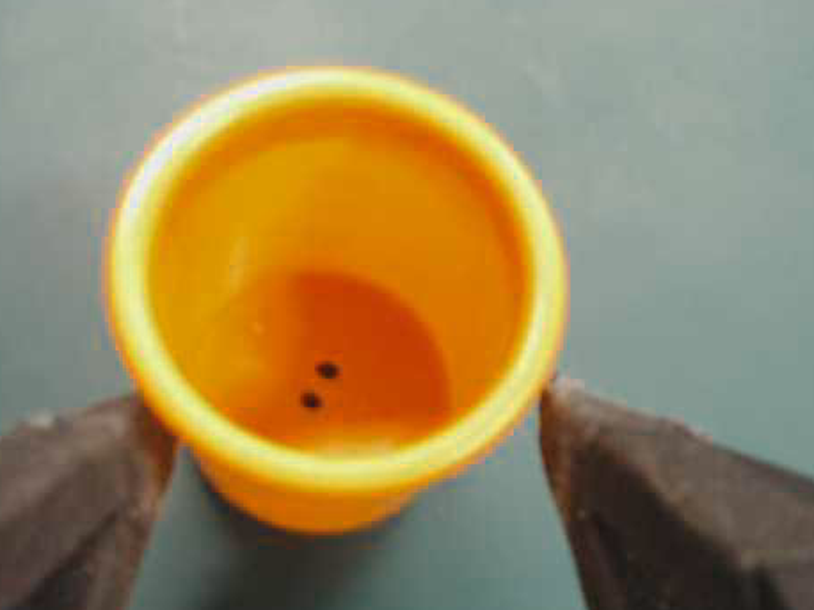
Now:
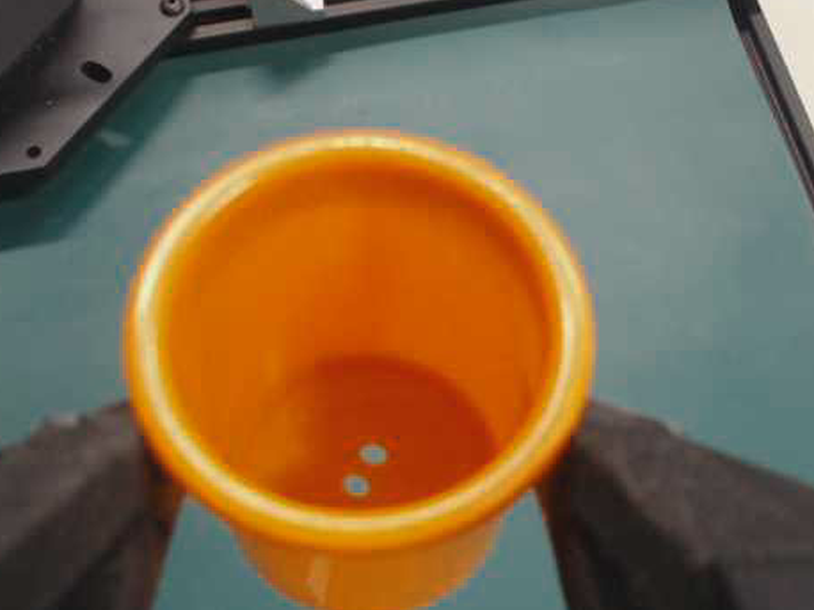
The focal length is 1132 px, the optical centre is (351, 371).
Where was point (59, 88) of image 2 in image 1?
out of view
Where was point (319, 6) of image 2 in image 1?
out of view
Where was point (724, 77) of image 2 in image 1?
out of view
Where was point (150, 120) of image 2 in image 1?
out of view
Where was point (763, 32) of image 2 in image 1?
out of view
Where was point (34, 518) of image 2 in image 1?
on the gripper
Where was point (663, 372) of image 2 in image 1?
[695, 8]
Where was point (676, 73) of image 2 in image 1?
out of view
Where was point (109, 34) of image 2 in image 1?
out of view
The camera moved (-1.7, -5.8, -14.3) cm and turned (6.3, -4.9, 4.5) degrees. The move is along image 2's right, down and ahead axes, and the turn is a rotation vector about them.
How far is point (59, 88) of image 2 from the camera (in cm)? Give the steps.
In image 1: out of view, so can't triangulate
Depth ≈ 41.3 cm
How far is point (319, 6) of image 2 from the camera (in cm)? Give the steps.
In image 1: out of view, so can't triangulate
Depth ≈ 42.9 cm
